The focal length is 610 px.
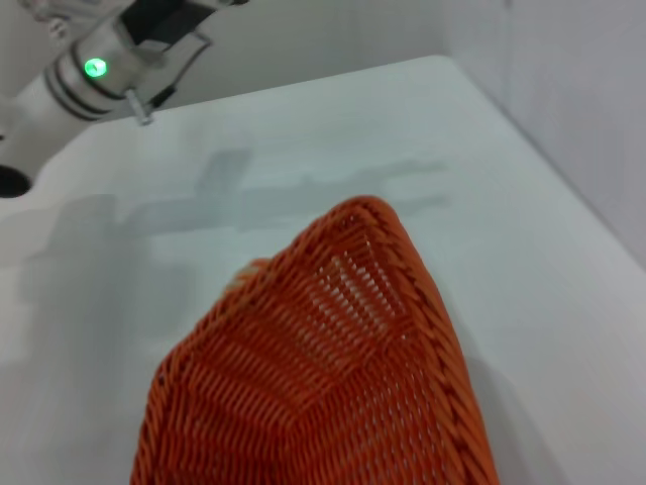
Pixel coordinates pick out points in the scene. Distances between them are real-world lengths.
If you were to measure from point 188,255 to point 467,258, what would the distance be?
0.857 feet

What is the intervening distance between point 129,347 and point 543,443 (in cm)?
32.4

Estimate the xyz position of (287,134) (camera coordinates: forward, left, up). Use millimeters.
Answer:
(724, 51, 129)

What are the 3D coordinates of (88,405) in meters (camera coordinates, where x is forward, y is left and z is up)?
(0.465, 0.182, -0.122)

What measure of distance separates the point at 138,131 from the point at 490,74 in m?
0.437

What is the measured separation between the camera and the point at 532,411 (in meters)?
0.396

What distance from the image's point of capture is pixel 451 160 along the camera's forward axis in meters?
0.630

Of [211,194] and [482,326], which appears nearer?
[482,326]

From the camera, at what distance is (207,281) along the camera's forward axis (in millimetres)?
552

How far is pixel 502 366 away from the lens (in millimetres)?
426

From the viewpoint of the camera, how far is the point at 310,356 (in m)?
0.437

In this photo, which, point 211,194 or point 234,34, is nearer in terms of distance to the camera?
point 211,194

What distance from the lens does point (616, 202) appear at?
0.483 metres

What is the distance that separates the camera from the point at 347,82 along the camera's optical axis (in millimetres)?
803

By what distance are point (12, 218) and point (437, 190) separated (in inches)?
18.19

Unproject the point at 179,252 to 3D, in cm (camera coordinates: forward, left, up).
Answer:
(59.1, 14.6, -0.8)

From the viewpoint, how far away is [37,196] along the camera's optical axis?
2.313ft

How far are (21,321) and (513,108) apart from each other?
0.514 metres

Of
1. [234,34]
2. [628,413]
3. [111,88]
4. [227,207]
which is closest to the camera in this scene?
[628,413]

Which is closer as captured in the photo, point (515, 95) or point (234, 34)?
point (515, 95)

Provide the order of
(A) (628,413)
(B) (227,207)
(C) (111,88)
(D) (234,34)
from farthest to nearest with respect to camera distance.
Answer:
(D) (234,34)
(B) (227,207)
(C) (111,88)
(A) (628,413)

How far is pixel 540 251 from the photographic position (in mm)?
508

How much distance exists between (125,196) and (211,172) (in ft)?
0.319
